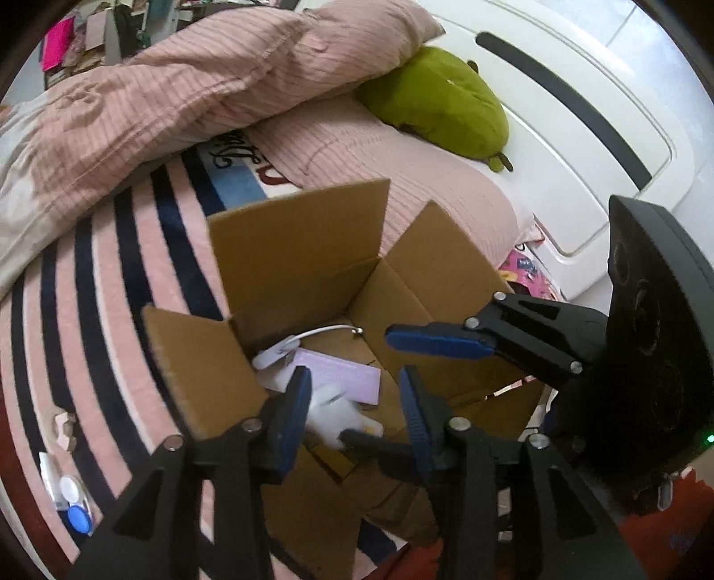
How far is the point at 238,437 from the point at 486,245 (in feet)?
1.248

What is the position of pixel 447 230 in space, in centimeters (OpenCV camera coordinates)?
(6.5, -5.1, 18.2)

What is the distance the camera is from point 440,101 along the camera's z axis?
388 mm

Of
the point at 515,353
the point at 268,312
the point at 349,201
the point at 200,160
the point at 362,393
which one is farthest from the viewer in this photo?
the point at 200,160

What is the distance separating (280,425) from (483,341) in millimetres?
104

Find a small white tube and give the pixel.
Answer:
(48,473)

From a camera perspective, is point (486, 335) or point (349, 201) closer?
point (486, 335)

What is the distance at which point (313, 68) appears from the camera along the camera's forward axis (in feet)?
0.972

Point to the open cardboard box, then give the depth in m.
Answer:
(294, 249), 0.167 m

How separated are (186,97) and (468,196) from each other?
0.419 metres

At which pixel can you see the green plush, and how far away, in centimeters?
[441,106], 39.2 centimeters

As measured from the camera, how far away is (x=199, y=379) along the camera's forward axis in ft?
0.327

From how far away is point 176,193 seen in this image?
314 millimetres

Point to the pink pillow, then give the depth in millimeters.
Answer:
(419, 196), 343 millimeters

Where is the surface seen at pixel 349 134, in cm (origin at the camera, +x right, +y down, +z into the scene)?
(-1.1, -27.9, 39.6)

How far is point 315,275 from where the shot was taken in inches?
7.81

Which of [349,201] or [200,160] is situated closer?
[349,201]

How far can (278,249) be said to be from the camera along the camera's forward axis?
15.8cm

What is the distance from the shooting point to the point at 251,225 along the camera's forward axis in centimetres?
13.5

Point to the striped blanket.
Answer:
[111, 267]

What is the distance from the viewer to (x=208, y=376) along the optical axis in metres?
0.107

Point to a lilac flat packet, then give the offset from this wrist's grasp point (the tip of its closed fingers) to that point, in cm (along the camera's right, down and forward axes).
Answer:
(343, 374), offset (-1.1, 3.3, 11.8)

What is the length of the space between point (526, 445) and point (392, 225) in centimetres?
30.1
